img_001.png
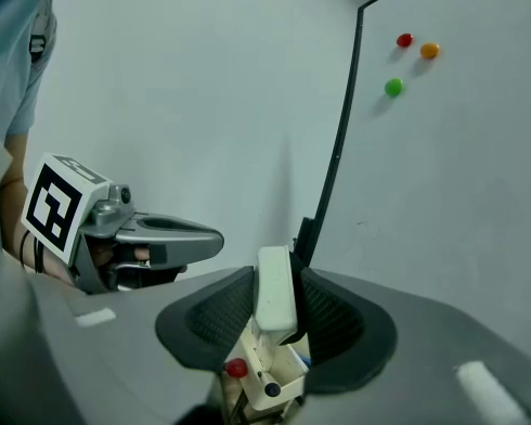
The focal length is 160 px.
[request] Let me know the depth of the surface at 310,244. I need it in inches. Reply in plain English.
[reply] Roughly 10.7 inches from the viewpoint.
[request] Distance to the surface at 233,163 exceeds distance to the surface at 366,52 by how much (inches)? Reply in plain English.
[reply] Close to 15.1 inches.
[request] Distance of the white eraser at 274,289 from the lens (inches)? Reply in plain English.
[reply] Roughly 4.3 inches from the viewpoint.
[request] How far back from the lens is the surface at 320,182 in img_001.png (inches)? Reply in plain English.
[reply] Roughly 29.9 inches from the viewpoint.
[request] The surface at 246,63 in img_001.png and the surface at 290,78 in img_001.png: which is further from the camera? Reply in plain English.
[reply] It's the surface at 290,78 in img_001.png.
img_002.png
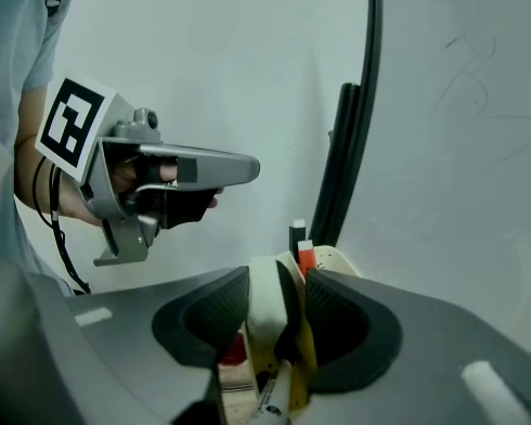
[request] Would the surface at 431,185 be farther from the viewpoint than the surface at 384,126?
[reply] No.
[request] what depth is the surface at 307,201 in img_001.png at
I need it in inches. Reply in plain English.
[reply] Its depth is about 29.6 inches.
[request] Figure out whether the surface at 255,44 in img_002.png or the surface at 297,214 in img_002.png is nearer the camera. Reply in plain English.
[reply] The surface at 255,44 in img_002.png is nearer the lens.
